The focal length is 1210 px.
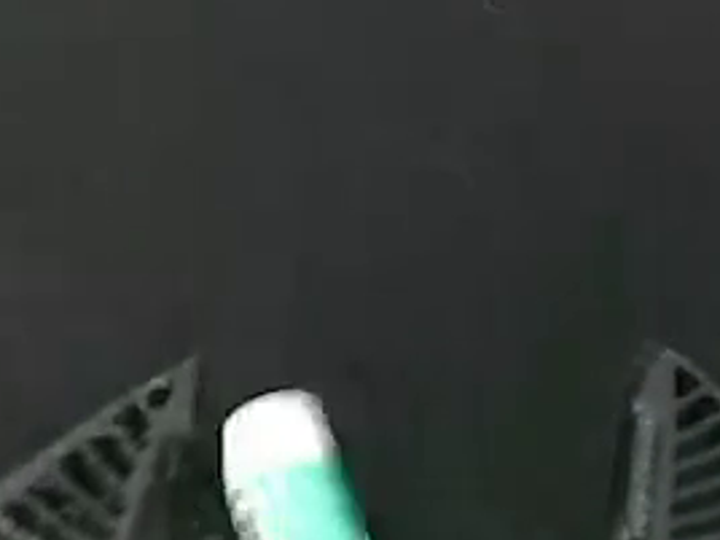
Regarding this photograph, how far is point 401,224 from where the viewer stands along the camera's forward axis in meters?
0.269

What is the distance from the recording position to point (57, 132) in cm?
28.6

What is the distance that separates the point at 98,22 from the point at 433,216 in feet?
0.341

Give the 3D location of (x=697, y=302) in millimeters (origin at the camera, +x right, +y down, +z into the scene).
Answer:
(70, 7, 252)

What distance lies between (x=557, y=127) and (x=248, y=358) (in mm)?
90

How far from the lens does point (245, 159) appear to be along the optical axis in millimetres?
280

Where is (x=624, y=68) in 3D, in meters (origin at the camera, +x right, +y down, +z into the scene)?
(0.063, -0.048, 0.287)

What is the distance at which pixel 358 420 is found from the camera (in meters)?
0.244

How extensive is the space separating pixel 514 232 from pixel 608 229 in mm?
20

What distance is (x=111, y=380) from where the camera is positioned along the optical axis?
0.822ft

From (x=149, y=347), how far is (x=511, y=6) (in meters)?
0.125

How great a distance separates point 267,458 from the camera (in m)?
0.225

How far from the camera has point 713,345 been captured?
0.810ft

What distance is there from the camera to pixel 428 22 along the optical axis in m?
0.298

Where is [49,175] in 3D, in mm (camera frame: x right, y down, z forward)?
(-72, -22, 279)

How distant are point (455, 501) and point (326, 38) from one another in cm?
12.3

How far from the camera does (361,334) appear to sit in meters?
0.255

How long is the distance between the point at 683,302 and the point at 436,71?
0.082m
